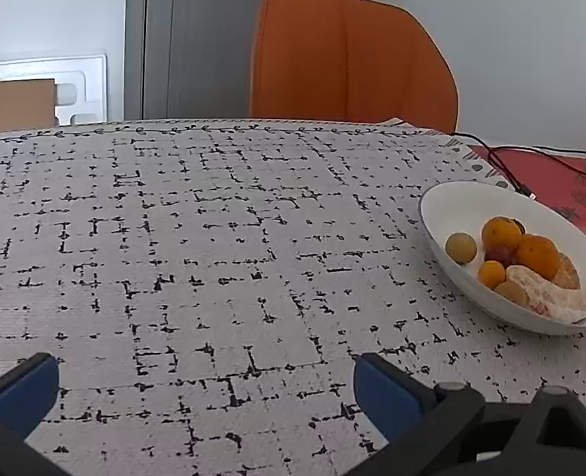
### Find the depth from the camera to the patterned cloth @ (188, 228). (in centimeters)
The camera is 36.7 centimeters from the patterned cloth @ (188, 228).

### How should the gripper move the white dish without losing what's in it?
Grip it gently by the rim and keep it level so the round pieces don't roll out.

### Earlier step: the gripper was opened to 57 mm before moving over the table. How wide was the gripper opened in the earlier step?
It was opened to 57 mm.

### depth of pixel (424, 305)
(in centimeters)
Approximately 34.7 centimeters.

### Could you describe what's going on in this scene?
A gripper is held over a table covered with a pale cloth that has a dark, broken grid pattern. Most of the tabletop is empty, apart from some food in a container on the right and a thin dark cable near the far edge. Behind the table are a piece of orange furniture and a pale wall.

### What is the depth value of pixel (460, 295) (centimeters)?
Approximately 36.7 centimeters.

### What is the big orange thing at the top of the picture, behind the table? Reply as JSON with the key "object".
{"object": "chair back"}

